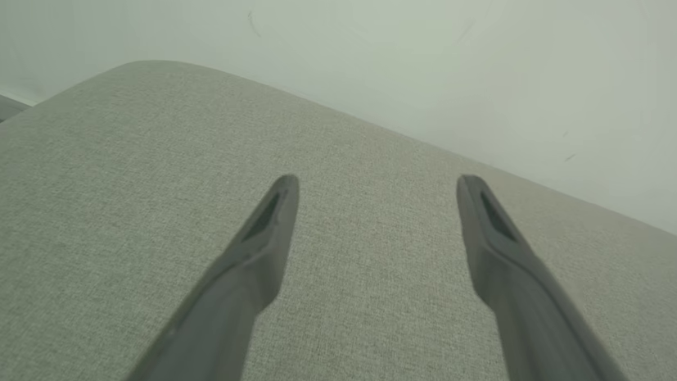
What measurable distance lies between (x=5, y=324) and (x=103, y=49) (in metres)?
0.60

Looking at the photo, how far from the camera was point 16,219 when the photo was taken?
0.25m

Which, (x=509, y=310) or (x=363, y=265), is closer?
(x=509, y=310)

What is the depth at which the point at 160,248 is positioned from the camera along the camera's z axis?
0.843 feet

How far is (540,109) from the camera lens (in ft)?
1.97

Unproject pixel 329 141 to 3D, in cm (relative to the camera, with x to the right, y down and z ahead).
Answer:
(-0.9, -5.0, 40.6)

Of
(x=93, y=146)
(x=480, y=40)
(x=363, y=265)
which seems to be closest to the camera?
(x=363, y=265)

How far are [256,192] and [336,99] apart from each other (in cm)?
36.9

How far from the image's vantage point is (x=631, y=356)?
0.29m

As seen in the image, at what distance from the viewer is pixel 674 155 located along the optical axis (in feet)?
1.99

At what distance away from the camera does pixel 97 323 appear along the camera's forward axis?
0.710 feet

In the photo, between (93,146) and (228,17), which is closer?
(93,146)

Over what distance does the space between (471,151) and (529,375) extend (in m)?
0.63

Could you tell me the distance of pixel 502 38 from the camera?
0.55 m

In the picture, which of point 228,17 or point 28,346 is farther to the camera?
point 228,17

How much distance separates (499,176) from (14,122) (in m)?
0.48

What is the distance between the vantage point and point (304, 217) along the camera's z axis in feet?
1.00

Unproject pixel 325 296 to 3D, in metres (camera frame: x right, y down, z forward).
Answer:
(-0.008, 0.065, 0.258)

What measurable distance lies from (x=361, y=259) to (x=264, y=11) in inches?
17.93

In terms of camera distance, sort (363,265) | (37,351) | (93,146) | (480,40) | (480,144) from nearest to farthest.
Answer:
(37,351) < (363,265) < (93,146) < (480,40) < (480,144)

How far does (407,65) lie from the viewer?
1.955 feet

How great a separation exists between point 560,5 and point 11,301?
64.8 centimetres

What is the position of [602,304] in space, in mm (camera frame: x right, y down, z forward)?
(220, 96, 321)
